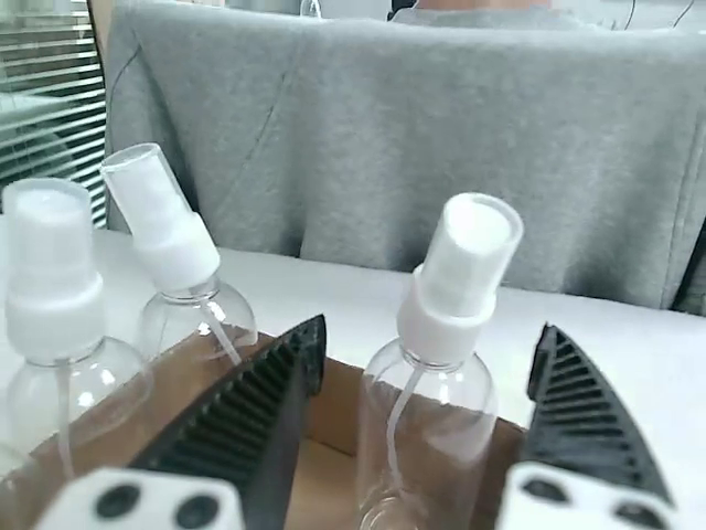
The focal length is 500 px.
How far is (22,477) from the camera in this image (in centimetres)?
12.2

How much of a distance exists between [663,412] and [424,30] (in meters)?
0.265

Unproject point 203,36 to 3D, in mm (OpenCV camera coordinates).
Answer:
(-107, -152, 332)

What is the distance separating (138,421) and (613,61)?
297mm

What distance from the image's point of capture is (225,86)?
1.127 feet

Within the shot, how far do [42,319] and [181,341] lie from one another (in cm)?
5.7

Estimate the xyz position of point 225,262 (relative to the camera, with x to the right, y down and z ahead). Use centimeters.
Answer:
(-11.2, -0.3, 40.0)

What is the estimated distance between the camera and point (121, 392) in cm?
14.7

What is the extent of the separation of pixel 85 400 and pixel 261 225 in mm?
272

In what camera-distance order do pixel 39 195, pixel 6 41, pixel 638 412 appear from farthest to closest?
pixel 6 41 > pixel 638 412 > pixel 39 195

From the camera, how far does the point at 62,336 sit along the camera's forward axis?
0.123 metres

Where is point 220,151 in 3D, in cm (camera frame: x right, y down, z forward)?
(-10.8, -8.5, 37.2)

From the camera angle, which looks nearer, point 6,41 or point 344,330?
point 344,330

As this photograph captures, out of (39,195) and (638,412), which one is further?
(638,412)

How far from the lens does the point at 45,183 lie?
0.118m

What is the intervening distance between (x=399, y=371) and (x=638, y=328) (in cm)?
28.0

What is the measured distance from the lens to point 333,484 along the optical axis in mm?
226

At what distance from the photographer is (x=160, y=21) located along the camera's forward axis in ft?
1.111

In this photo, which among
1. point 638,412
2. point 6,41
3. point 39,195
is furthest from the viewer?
point 6,41

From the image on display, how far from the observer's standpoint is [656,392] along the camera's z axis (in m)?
0.300

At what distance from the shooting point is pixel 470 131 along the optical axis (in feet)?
1.019

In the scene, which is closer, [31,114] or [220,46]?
[220,46]

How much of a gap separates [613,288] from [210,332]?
314 mm
